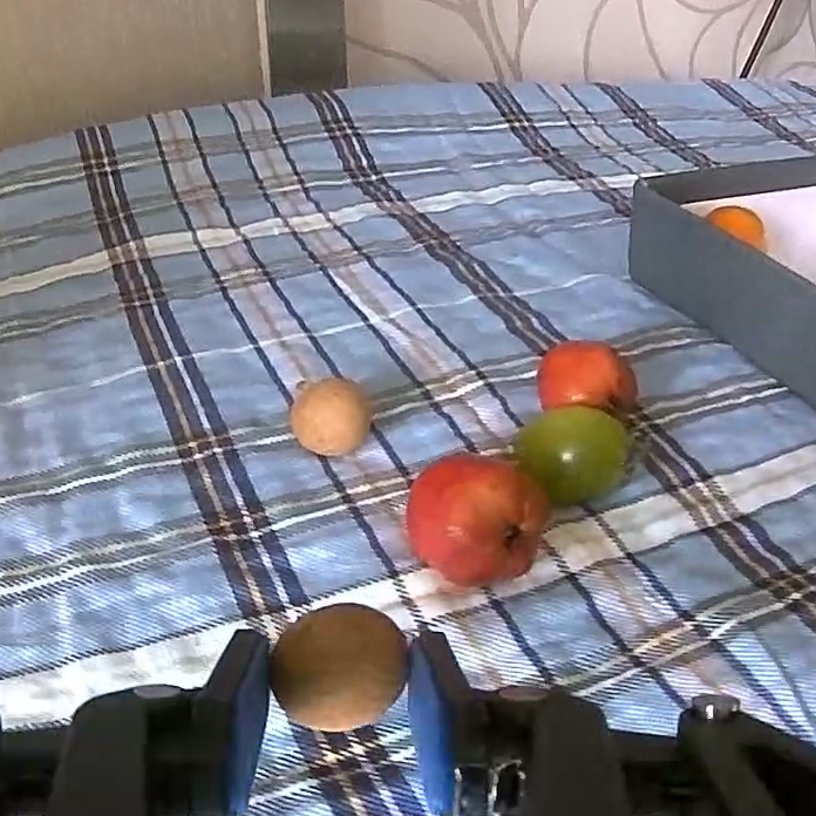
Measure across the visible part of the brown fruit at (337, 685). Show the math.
Physical size ~ 2.3 cm
Edges: (334, 731), (343, 604)
Size in pixels = sqrt((343 - 334)**2 + (731 - 604)**2) = 127 px
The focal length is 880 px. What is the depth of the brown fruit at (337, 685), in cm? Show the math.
Depth = focal length * physical size / size in pixels = 880 * 2.3 / 127 = 15.9 cm
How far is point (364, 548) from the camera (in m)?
0.237
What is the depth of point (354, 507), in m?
0.250
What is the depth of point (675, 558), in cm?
22.9
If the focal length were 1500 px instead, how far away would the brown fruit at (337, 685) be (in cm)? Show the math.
Depth = focal length * physical size / size in pixels = 1500 * 2.3 / 127 = 27.2 cm
